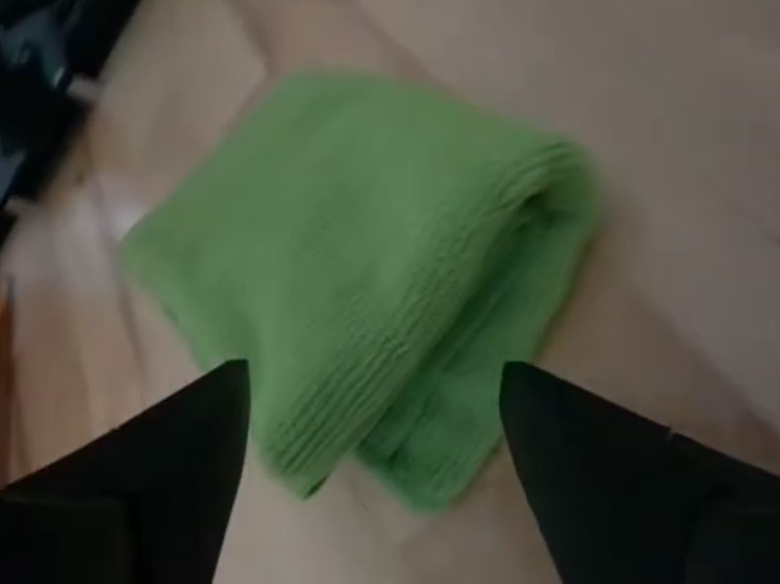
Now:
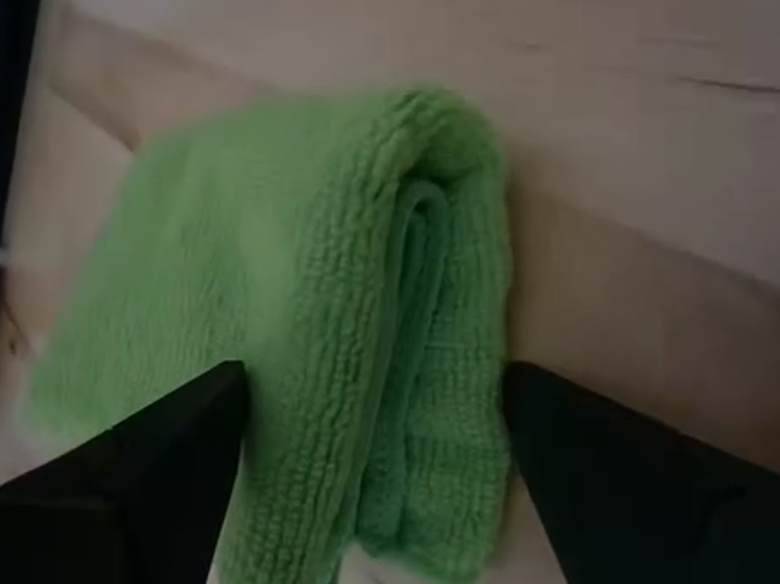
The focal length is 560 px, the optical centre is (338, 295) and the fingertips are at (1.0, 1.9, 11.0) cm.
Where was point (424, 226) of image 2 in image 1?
[516, 240]
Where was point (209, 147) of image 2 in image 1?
[364, 107]
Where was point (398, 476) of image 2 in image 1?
[412, 416]
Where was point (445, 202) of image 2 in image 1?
[540, 231]
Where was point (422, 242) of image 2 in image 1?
[508, 251]
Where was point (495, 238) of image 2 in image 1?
[562, 272]
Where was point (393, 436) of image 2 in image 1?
[420, 386]
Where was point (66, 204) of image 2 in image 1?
[178, 78]
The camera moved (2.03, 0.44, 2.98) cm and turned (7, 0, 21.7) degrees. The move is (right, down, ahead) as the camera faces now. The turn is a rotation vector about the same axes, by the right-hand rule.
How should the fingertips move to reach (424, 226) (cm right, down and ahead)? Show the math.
Match in image 1: (516, 240)
Lens distortion: small
Corrected for the turn = (516, 240) rotated by (-7, 0, -21.7) degrees = (494, 246)
Disparity in x = 494 − 424 = 70 px
Pixels from centre = 494 − 338 = 156 px
Depth = (focal length × move right − pixels from centre × move ahead) / disparity = (560 × 2.03 − 156 × 2.98) / 70 = (1136.8 − 464.88) / 70 = 671.92 / 70 = 9.6 cm
Right of the camera = (x − centre x) × depth / focal length = (424 − 338) × 9.6 / 560 = 1.5 cm
Down from the camera = (y − centre y) × depth / focal length = (226 − 295) × 9.6 / 560 = -1.2 cm
From the fingertips = (right, down, depth) − fingertips = (1.5, -1.2, 9.6) − (1.0, 1.9, 11.0) = (0.5, -3.1, -1.4) cm
Between the fingers? no
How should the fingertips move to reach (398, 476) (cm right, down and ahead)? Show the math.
Match in image 1: (412, 416)
Lens distortion: small
Corrected for the turn = (412, 416) rotated by (-7, 0, -21.7) degrees = (468, 451)
Disparity in x = 468 − 398 = 70 px
Pixels from centre = 468 − 338 = 130 px
Depth = (focal length × move right − pixels from centre × move ahead) / disparity = (560 × 2.03 − 130 × 2.98) / 70 = (1136.8 − 387.4) / 70 = 749.4 / 70 = 10.7 cm
Right of the camera = (x − centre x) × depth / focal length = (398 − 338) × 10.7 / 560 = 1.1 cm
Down from the camera = (y − centre y) × depth / focal length = (476 − 295) × 10.7 / 560 = 3.5 cm
From the fingertips = (right, down, depth) − fingertips = (1.1, 3.5, 10.7) − (1.0, 1.9, 11.0) = (0.1, 1.6, -0.3) cm
Between the fingers? maybe
